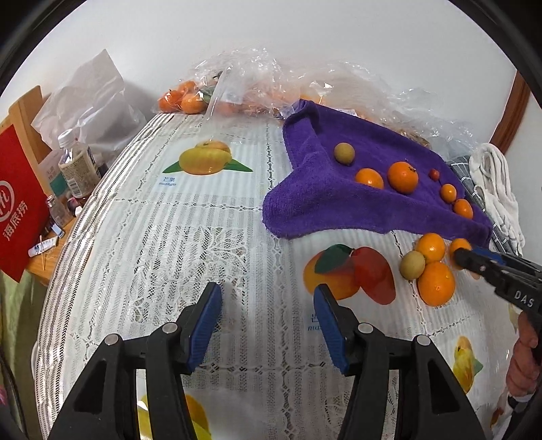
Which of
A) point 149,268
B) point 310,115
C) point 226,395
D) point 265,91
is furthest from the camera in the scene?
point 265,91

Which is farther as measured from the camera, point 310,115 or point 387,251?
point 310,115

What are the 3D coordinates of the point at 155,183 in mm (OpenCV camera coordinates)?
(-104, -47, 170)

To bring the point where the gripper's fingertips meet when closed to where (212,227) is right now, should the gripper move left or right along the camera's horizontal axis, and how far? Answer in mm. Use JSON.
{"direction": "left", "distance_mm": 40}

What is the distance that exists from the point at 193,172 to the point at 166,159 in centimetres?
4.2

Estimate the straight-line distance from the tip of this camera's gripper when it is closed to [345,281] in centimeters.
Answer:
5.7

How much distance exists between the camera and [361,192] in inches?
6.06

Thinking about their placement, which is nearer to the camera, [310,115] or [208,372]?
[208,372]

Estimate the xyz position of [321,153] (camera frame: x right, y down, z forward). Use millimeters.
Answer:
(48, -72, 171)

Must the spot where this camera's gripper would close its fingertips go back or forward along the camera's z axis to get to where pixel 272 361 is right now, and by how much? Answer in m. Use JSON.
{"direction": "back", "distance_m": 0.028}

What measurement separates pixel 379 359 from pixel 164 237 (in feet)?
0.485

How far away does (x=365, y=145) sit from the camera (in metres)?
0.288

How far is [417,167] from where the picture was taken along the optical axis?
11.88 inches

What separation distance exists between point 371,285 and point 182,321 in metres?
0.132

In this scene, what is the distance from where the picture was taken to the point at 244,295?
0.125 metres

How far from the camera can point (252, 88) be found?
0.252 metres

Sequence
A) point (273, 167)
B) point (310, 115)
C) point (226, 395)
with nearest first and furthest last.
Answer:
point (226, 395) < point (273, 167) < point (310, 115)

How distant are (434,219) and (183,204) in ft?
0.817

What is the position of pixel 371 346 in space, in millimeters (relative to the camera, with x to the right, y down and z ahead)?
(38, 42, 62)

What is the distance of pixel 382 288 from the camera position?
0.142 metres

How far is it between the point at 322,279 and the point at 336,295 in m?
0.015

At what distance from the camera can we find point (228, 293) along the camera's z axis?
0.406 ft

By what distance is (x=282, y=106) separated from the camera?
260mm

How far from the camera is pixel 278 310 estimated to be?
0.122 meters

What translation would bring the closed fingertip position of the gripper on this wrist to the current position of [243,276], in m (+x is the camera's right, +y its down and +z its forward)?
(-0.016, -0.007, 0.002)

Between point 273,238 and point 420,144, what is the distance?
1.241 feet
